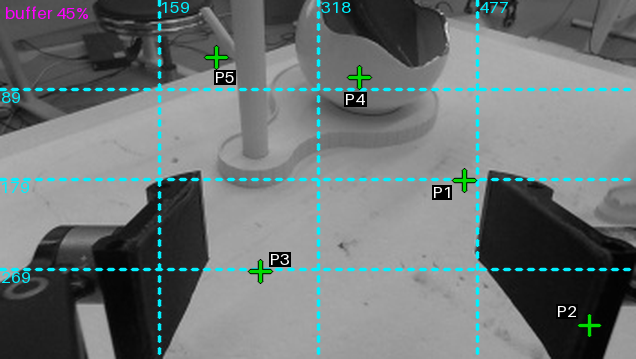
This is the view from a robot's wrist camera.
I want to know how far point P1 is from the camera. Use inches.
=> roughly 12.5 in
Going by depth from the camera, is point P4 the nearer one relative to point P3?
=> no
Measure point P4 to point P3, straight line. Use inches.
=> roughly 6.8 in
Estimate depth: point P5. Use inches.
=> roughly 84.2 in
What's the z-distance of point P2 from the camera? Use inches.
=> roughly 2.7 in
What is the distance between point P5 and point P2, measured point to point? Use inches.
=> roughly 89.1 in
